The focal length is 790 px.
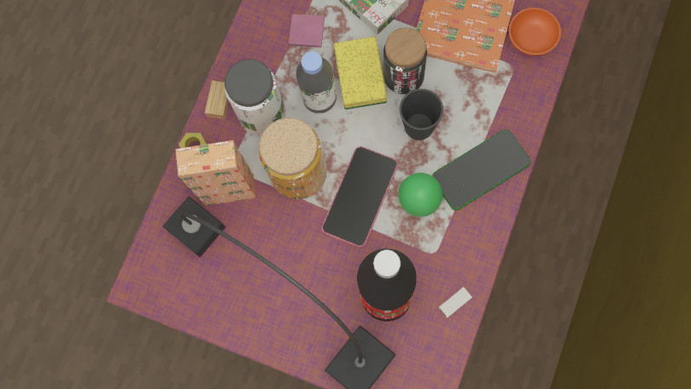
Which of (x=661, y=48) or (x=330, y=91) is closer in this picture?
(x=330, y=91)

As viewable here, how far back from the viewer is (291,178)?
111.1 cm

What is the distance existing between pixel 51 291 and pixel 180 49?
0.697 metres

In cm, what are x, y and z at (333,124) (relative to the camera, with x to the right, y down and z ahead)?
(-1.9, -11.2, 125.8)

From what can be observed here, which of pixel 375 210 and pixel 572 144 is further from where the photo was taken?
pixel 572 144

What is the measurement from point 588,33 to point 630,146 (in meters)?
0.338

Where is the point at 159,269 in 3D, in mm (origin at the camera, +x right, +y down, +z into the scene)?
(-287, 116, 1215)

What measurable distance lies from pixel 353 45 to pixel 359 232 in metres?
0.301

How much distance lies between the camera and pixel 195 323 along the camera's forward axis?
119.1cm

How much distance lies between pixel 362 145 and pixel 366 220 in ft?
0.402

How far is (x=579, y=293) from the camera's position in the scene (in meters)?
1.869

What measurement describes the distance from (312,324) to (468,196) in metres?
0.307

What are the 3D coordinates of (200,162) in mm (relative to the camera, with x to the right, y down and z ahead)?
(-197, -43, 1070)

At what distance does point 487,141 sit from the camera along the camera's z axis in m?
1.230

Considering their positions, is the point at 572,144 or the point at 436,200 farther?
the point at 572,144

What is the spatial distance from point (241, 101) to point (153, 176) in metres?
0.935

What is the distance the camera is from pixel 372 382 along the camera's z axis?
1.120 metres

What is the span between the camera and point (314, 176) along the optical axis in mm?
1151

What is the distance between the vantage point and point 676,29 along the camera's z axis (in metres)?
1.834

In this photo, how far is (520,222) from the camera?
1.918 meters

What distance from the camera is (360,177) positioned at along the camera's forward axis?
122.6 centimetres
